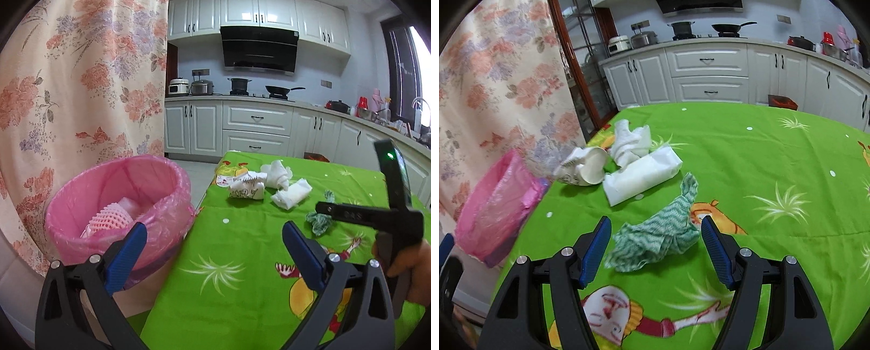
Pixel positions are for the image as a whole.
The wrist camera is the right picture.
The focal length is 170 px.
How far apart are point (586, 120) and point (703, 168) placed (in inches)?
77.51

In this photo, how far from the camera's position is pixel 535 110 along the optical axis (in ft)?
1.418

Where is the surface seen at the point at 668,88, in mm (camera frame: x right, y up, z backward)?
(141, 873, -1504)

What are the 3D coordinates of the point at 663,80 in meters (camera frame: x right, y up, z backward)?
(0.089, 0.938, -1.465)

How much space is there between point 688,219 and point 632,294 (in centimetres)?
8.1

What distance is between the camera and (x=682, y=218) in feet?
0.394

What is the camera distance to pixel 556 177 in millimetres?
217

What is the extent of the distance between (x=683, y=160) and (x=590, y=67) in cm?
212.6

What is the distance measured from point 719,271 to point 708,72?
1.586m

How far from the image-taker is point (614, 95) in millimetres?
1808

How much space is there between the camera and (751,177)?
168 millimetres

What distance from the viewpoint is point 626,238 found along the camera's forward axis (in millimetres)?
126

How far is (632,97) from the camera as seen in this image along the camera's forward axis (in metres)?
1.736

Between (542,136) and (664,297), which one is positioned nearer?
(664,297)

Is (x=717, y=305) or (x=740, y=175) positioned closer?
(x=717, y=305)

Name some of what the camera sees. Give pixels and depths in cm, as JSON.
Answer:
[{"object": "green tablecloth", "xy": [762, 150], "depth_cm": 19.3}, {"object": "green striped cloth", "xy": [662, 231], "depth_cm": 11.7}, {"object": "folded napkin", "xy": [644, 173], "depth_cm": 18.5}, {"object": "white tissue", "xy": [630, 145], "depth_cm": 20.6}, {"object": "crumpled paper cup", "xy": [586, 169], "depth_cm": 20.4}]

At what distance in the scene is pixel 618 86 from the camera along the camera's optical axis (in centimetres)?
168.8

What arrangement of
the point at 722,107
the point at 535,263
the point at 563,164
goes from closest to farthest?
the point at 535,263 → the point at 563,164 → the point at 722,107
